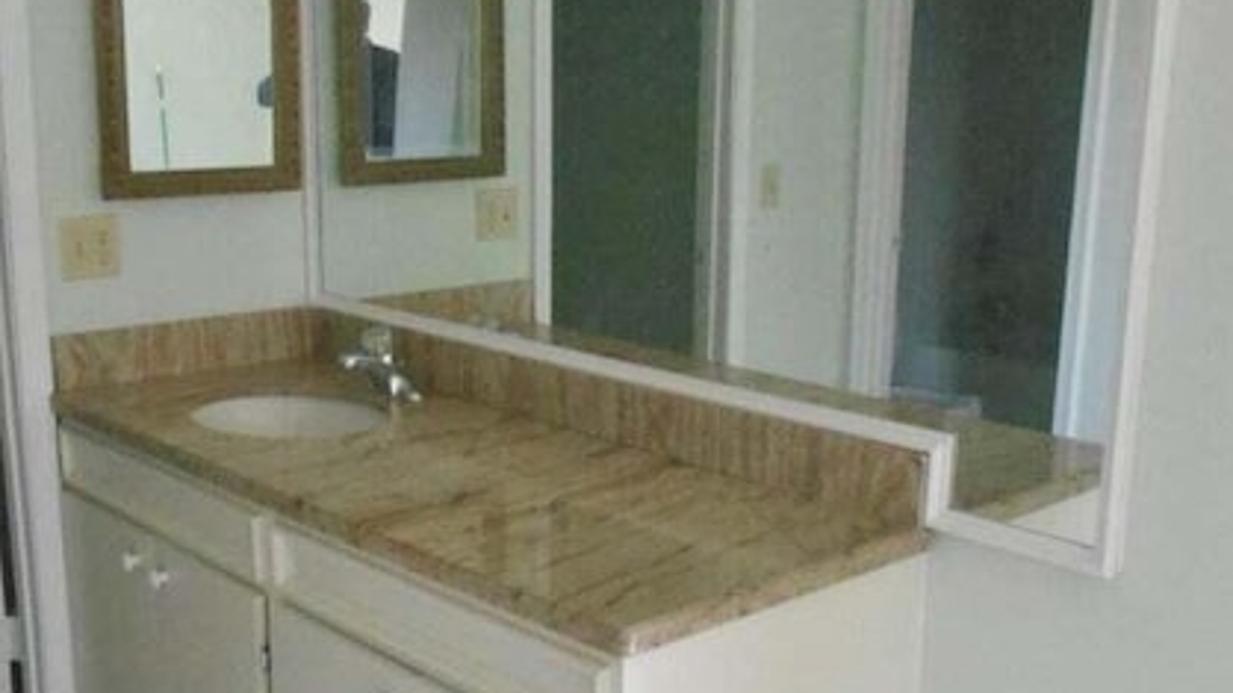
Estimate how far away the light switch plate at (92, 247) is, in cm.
260.9
